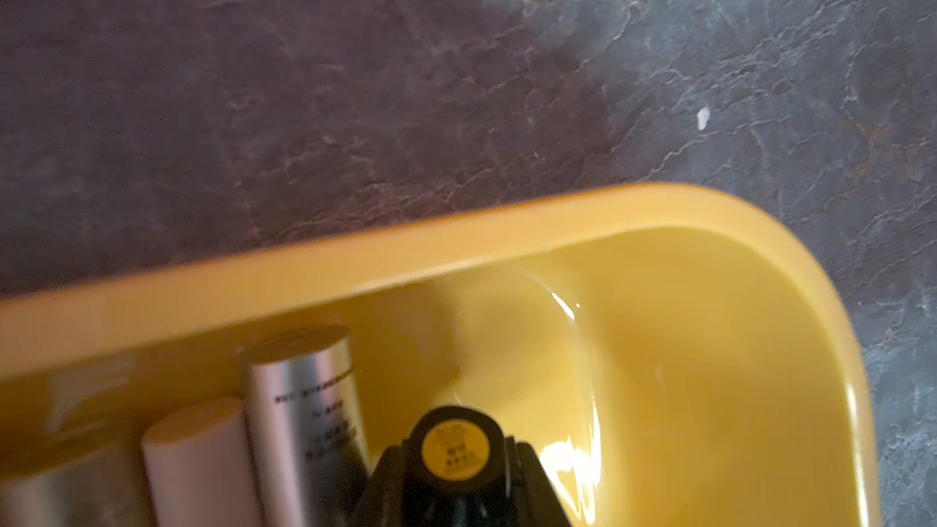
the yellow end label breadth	12 mm.
